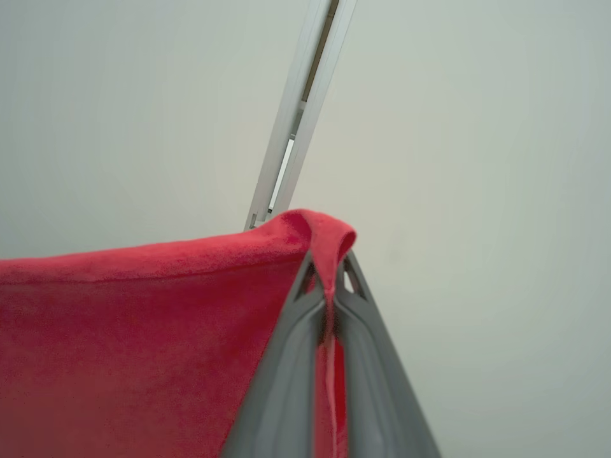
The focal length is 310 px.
How far does the surface at (568, 287) lie from the point of view of this shot?
23.4 in, roughly.

How far away does the surface at (539, 370) sit from the point where this was shot?
24.9 in.

distance camera the surface at (391, 222)
About 25.1 in from the camera.

Find the distance between the surface at (419, 40) and the camera.
Its depth is about 22.5 in.

